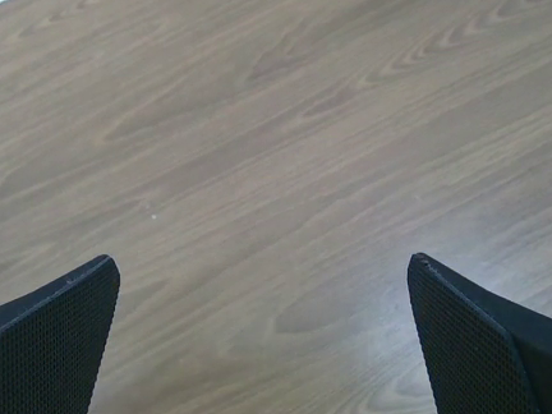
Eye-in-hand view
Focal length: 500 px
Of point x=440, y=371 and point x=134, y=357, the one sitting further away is point x=134, y=357.
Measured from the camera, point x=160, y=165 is 40.5 centimeters away.
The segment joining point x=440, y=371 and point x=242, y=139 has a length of 30.0 centimeters.
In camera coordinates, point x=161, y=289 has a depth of 36.4 centimeters.
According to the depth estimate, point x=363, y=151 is 37.2 centimeters from the camera.
